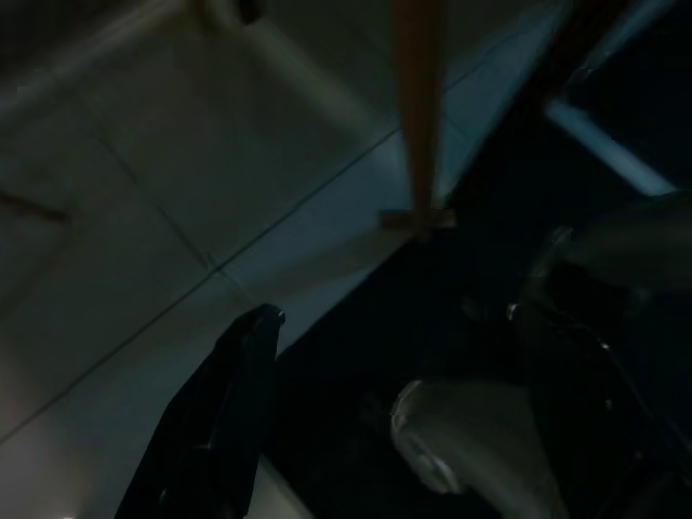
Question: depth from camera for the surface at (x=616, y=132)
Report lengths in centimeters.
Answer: 95.1 cm

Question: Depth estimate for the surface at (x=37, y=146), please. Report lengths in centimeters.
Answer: 84.6 cm

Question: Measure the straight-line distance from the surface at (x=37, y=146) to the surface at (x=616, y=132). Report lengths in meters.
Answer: 1.188 m

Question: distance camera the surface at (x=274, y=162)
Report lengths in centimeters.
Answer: 89.0 cm

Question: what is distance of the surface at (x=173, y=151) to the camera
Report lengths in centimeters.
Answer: 87.0 cm

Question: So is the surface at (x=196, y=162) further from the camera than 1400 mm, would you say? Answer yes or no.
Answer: no

